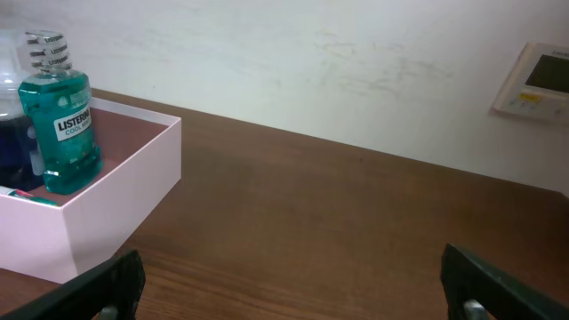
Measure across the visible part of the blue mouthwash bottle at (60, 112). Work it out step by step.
Real span ≈ 17.5 cm
Opposite edges: (37, 31), (82, 186)
Span in pixels = √((82 − 37)² + (186 − 31)²) = 161 px
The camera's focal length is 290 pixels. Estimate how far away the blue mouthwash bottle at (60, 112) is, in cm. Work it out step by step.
Distance from the camera = focal length × real span ÷ span in pixels = 290 × 17.5 ÷ 161 = 31.5 cm
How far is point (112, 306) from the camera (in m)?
0.083
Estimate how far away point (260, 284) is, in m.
0.285
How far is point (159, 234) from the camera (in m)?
0.318
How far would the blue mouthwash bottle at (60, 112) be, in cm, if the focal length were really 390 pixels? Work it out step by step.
Distance from the camera = focal length × real span ÷ span in pixels = 390 × 17.5 ÷ 161 = 42.4 cm
